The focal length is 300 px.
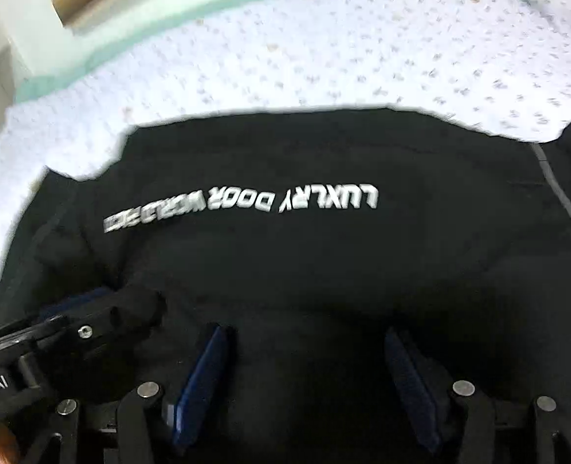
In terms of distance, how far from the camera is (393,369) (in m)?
0.093

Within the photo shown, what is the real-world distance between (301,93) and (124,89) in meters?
0.401

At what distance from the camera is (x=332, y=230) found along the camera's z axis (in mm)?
136

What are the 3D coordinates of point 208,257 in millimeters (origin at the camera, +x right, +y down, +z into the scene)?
(-36, 12, 138)

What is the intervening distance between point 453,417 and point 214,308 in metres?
0.102

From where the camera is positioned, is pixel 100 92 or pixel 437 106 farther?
pixel 100 92

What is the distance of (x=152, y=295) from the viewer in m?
0.130

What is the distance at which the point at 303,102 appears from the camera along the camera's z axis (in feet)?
0.968

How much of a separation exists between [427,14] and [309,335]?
1.791ft

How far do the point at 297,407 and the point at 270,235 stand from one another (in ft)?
0.250

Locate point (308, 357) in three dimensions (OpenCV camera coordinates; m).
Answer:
(0.008, 0.047, 0.106)

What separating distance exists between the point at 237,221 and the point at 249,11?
59.5cm

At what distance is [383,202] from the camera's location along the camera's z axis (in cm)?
14.1

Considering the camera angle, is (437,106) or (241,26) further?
(241,26)

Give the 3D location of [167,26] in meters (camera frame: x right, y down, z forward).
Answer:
(-0.310, -0.528, 0.598)

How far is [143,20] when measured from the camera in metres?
0.625

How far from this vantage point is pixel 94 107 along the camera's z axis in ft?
1.614

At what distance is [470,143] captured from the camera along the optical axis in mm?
168

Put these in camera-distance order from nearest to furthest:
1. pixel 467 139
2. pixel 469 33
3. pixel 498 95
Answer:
pixel 467 139 → pixel 498 95 → pixel 469 33

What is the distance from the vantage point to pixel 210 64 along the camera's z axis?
0.430m

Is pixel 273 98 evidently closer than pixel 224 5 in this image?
Yes

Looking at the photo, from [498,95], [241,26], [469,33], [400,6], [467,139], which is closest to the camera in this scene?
[467,139]

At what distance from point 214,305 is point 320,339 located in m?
0.048
